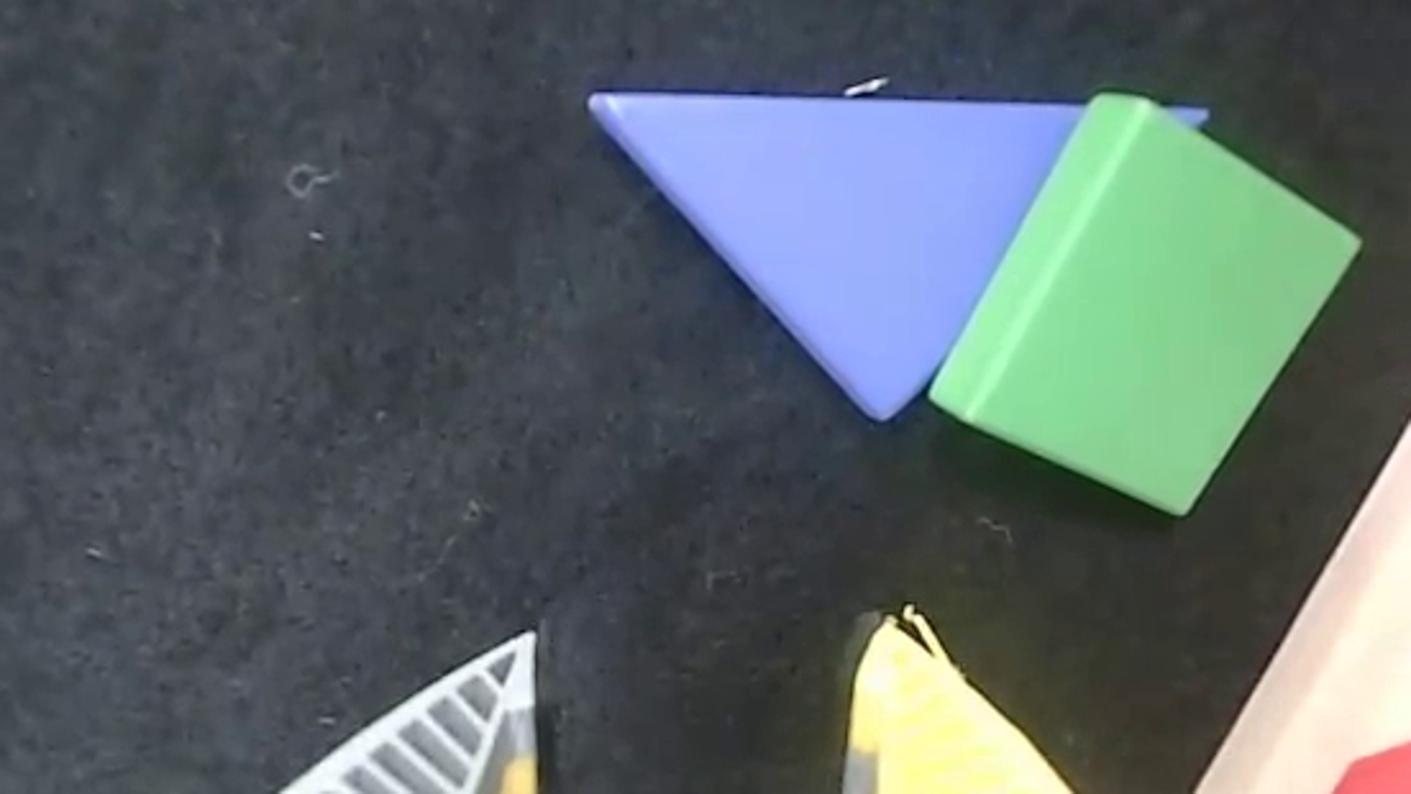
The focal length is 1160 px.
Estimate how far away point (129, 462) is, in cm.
13.9
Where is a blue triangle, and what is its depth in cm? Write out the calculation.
Pixel: (869, 216)
Edges: (828, 373), (836, 97)
Size in pixels = √((836 − 828)² + (373 − 97)²) = 276 px
Actual size ≈ 2.9 cm
Distance = focal length × actual size ÷ size in pixels = 1160 × 2.9 ÷ 276 = 12.2 cm
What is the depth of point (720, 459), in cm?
13.8
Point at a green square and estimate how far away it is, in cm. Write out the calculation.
Pixel: (1163, 277)
Edges: (1058, 463), (1235, 157)
Size in pixels = √((1235 − 1058)² + (463 − 157)²) = 354 px
Actual size ≈ 3.5 cm
Distance = focal length × actual size ÷ size in pixels = 1160 × 3.5 ÷ 354 = 11.5 cm
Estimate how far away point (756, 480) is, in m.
0.14
